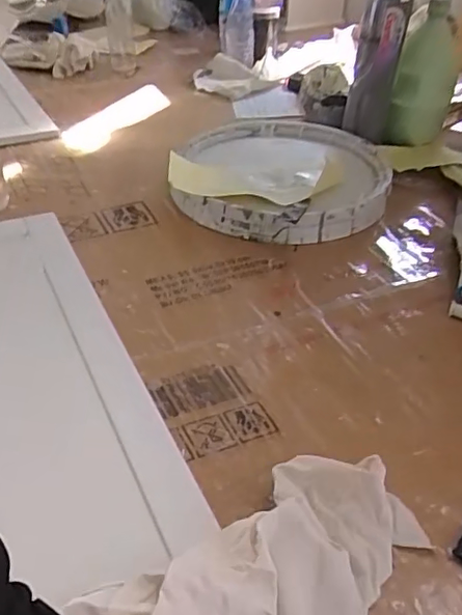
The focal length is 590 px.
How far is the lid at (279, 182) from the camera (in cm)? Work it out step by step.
Endpoints: (167, 168), (389, 192)
Actual size ~ 30.9 cm
Size in pixels = sqrt((389 - 167)**2 + (192 - 168)**2) = 223 px
Depth = focal length * actual size / size in pixels = 590 * 30.9 / 223 = 81.8 cm
